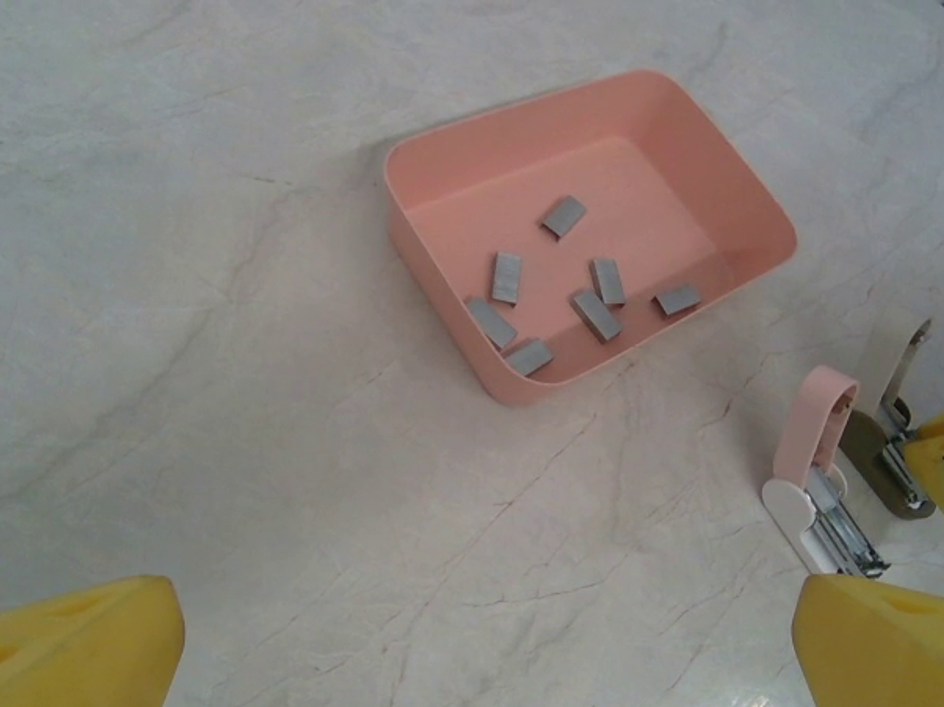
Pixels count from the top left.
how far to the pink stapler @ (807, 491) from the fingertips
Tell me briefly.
I estimate 231 mm.

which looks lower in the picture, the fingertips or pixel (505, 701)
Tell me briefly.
In the picture, pixel (505, 701) appears lower than the fingertips.

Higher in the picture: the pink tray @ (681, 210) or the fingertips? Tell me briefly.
In the picture, the pink tray @ (681, 210) appears higher than the fingertips.

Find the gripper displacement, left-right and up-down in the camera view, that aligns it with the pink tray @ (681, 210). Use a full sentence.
Move the gripper 114 mm to the right and 4 mm up.

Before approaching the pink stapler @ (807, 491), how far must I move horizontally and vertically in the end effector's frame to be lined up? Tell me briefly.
Go 145 mm to the right and 93 mm down.

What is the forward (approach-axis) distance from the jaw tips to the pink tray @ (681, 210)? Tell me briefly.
Estimated 290 mm.

